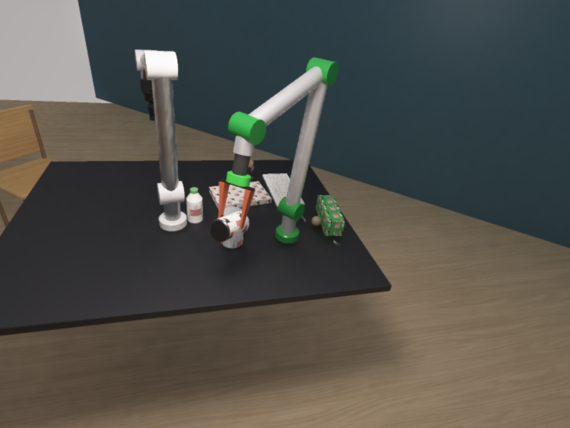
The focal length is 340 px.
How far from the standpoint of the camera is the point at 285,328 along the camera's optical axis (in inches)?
81.73

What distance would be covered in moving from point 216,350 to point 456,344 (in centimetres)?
144.9

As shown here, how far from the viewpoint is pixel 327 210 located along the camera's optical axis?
1442 millimetres

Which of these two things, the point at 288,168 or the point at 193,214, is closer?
the point at 193,214

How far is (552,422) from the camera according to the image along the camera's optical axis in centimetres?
178.1

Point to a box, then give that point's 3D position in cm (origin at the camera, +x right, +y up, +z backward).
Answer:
(330, 215), at (18.5, -0.6, -141.1)

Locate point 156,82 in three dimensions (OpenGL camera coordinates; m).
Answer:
(-0.385, 0.394, -1.030)

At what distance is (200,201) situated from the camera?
1.343 m

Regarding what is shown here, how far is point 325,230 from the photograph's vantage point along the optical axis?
140.8 cm

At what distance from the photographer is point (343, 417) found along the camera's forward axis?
167.6 centimetres

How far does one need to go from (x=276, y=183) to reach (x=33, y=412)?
1.513 metres

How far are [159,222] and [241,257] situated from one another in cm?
35.6

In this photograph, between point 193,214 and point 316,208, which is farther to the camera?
point 316,208

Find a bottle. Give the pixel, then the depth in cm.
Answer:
(194, 206), 133.8 cm

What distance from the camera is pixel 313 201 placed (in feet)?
5.342

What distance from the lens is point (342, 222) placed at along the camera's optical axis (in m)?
1.381

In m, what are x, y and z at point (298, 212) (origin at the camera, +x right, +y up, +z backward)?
(0.049, 0.006, -1.276)

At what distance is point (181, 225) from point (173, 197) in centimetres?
12.4

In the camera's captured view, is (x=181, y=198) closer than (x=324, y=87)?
No

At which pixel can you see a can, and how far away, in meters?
(227, 227), 0.950 meters
